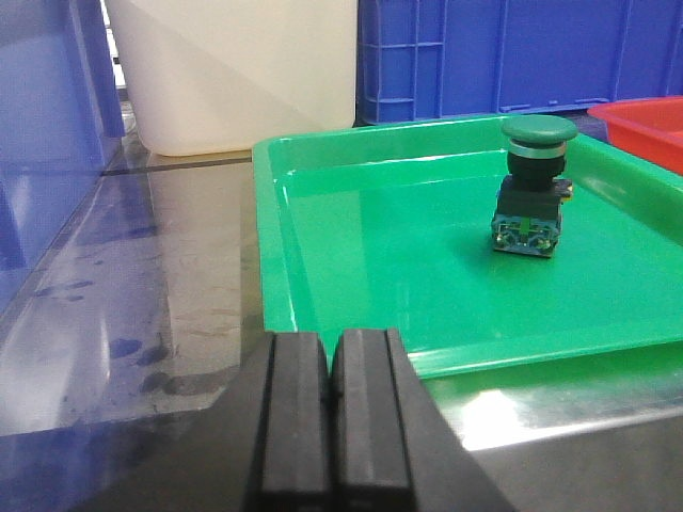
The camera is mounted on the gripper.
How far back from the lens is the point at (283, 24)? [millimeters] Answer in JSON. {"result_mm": 485}
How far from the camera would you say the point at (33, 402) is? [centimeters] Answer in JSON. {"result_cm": 22.5}
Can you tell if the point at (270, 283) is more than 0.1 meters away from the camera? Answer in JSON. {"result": true}
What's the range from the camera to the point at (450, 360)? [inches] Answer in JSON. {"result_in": 7.6}
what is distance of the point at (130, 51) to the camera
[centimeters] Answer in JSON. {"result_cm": 48.5}
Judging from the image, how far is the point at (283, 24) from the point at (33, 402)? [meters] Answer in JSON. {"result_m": 0.379}
